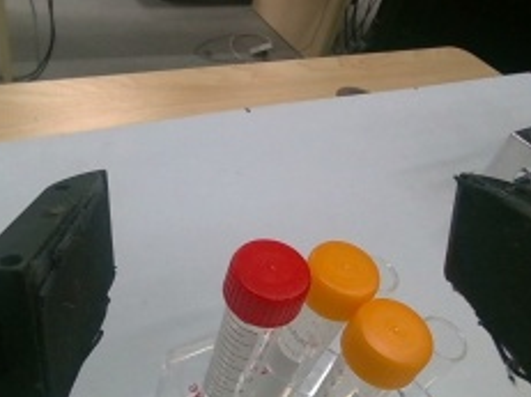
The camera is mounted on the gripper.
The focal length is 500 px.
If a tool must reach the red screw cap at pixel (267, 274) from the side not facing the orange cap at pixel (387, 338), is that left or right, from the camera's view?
left

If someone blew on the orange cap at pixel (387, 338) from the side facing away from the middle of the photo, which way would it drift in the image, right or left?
left

